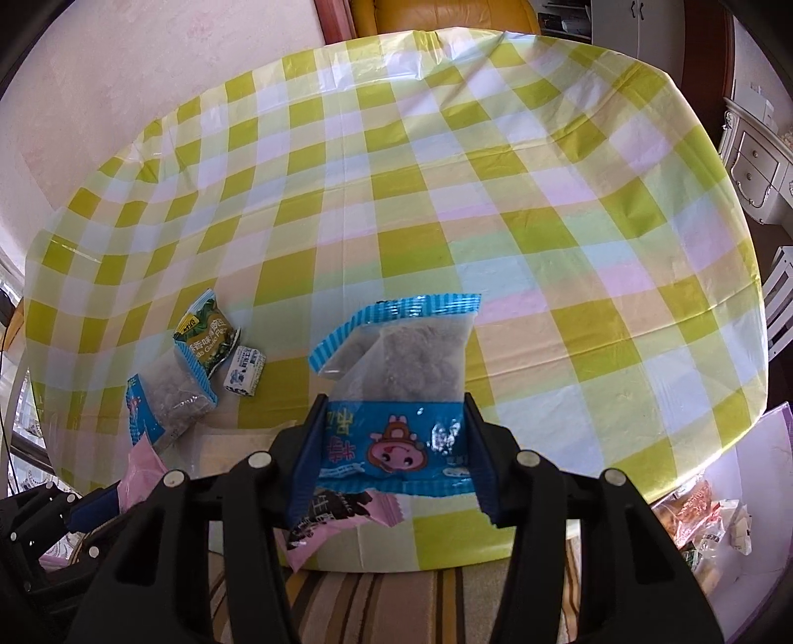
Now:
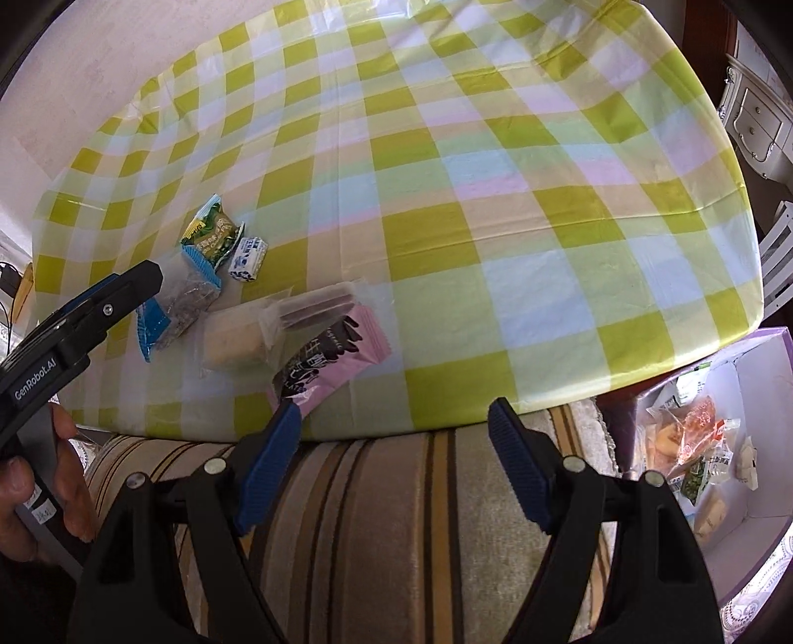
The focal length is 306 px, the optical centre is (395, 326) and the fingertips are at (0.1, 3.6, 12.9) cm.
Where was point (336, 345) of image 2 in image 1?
[346, 506]
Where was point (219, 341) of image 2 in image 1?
[217, 466]
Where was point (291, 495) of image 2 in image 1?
[310, 627]
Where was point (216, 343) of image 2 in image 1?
[214, 468]
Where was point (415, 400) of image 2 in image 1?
[422, 544]
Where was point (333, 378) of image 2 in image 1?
[341, 525]
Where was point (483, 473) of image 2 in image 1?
[489, 613]
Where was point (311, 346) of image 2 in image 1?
[318, 501]
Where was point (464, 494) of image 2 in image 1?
[471, 632]
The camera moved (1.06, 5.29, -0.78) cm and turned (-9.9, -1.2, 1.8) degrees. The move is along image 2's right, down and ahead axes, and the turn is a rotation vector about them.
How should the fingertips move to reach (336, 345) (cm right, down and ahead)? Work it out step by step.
In image 1: (346, 506)
Lens distortion: too large to triangulate
Estimated depth ≈ 14.3 cm
Right of the camera = (x - centre x) × depth / focal length = (336 - 395) × 14.3 / 306 = -2.8 cm
Down from the camera = (y - centre y) × depth / focal length = (345 - 326) × 14.3 / 306 = 0.9 cm
From the fingertips = (right, down, depth) - fingertips = (-2.8, 0.9, 14.3) - (0.1, 3.6, 12.9) = (-2.9, -2.7, 1.4) cm
Would closing now pinch that exact spot? no
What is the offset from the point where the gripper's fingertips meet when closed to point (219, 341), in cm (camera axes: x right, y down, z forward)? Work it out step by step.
In image 1: (217, 466)
Lens distortion: too large to triangulate
Estimated depth ≈ 17.7 cm
Right of the camera ≈ -11.5 cm
Down from the camera ≈ 1.0 cm
From the fingertips = (right, down, depth) - fingertips = (-11.5, 1.0, 17.7) - (0.1, 3.6, 12.9) = (-11.6, -2.6, 4.8) cm
Would closing now pinch that exact spot? no
